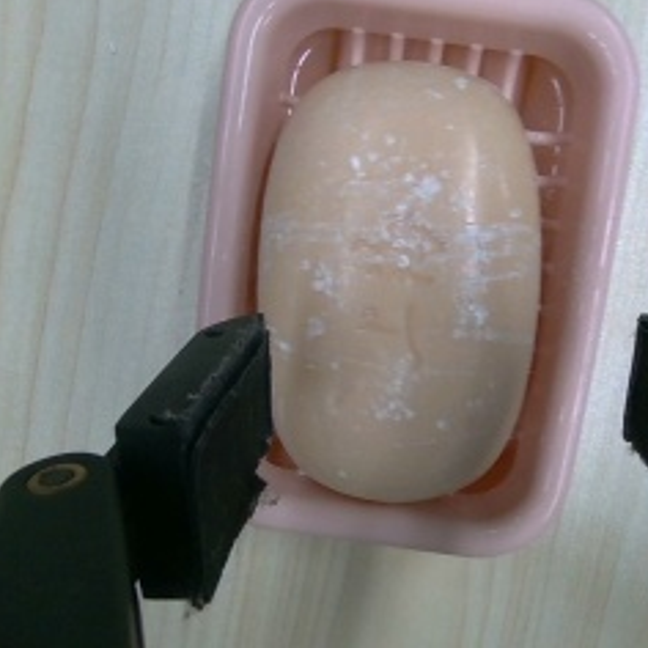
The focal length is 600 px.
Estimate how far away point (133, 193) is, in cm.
15.5
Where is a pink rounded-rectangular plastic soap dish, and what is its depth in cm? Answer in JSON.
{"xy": [536, 39], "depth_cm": 12.7}
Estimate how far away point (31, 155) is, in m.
0.15
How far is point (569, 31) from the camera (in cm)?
12.3
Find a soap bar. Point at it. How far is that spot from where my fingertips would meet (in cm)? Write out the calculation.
Where the fingertips would meet: pixel (449, 358), depth: about 11.4 cm
Soap bar: pixel (399, 251), depth: about 11.4 cm
Ahead = object depth - fingertip depth = 11.4 - 11.4 = 0.0 cm
Right of the fingertips: about -0.9 cm
Down from the fingertips: about -2.0 cm
Total distance = sqrt(ahead^2 + right^2 + down^2) = sqrt(0.0^2 + (-0.9)^2 + (-2.0)^2) = 2.2 cm
